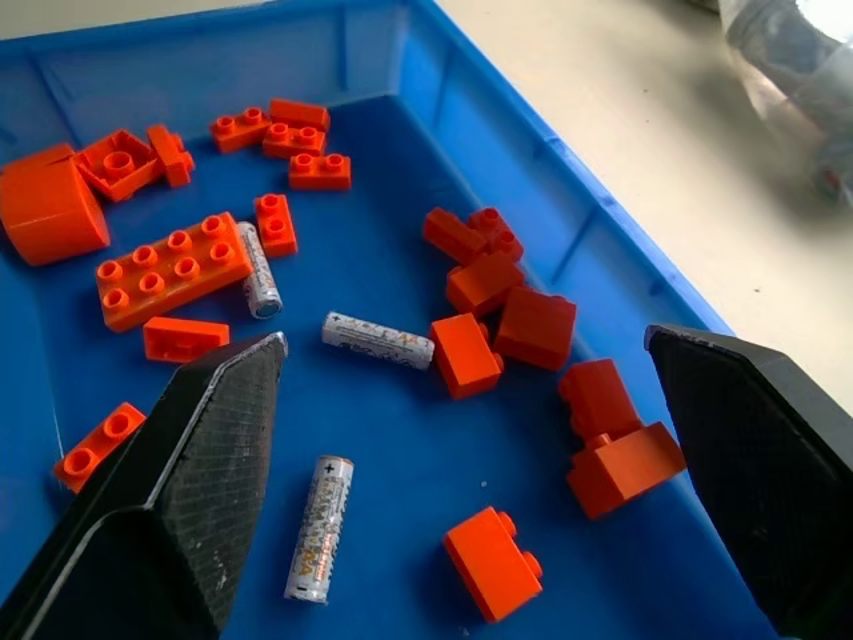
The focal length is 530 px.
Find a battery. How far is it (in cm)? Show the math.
Pixel: (344, 332)
Edge pixels: (323, 325), (432, 356)
Size in pixels = √((432 − 323)² + (356 − 325)²) = 113 px
True size ≈ 4.5 cm
Distance from the camera = focal length × true size / size in pixels = 530 × 4.5 / 113 = 21.1 cm
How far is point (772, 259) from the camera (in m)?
0.268
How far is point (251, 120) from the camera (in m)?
0.275
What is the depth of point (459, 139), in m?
0.264
